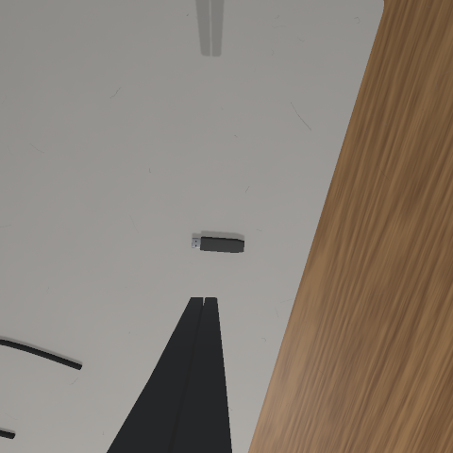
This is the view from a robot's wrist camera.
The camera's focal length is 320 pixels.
Prompt: Say the move that gets the fingers lined up with the surface at 287,21.
Response: Right by 0.051 m, up by 0.152 m

Prompt: Which side would I find the surface at 40,278 on relative to my fingers, left or right?
Response: Left

Prompt: Checking: how far is the plug near 218,244 from my camera right now?
Response: Approx. 0.251 m

